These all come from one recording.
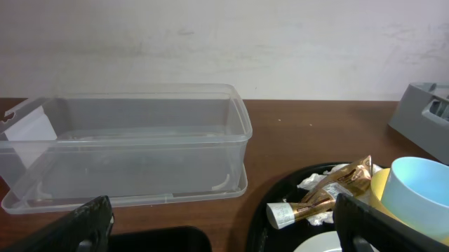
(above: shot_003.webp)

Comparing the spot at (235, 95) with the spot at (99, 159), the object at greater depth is the spot at (235, 95).
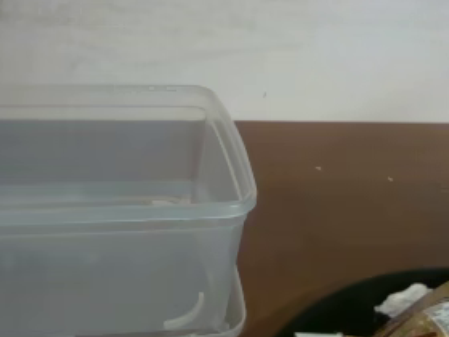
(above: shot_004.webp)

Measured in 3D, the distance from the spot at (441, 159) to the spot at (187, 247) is 40.3 cm.
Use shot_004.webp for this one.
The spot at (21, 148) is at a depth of 43.1 cm.
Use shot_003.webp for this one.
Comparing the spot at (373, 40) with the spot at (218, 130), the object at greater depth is the spot at (373, 40).
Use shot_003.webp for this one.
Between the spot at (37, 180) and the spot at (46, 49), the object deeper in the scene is the spot at (46, 49).
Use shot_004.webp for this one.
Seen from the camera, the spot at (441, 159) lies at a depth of 58.9 cm.
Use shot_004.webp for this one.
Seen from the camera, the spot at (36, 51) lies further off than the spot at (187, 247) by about 28.7 cm.
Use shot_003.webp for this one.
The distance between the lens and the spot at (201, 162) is 29.2 cm.
